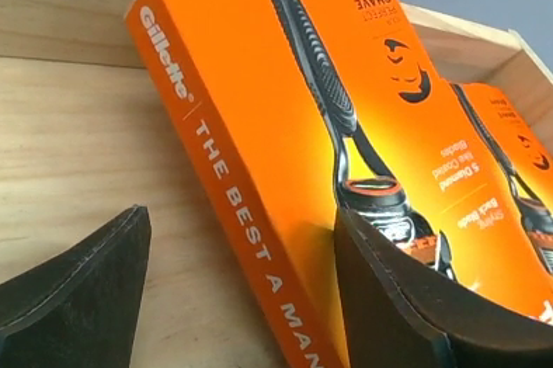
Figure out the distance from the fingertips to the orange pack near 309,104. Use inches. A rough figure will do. That's about 2 inches.
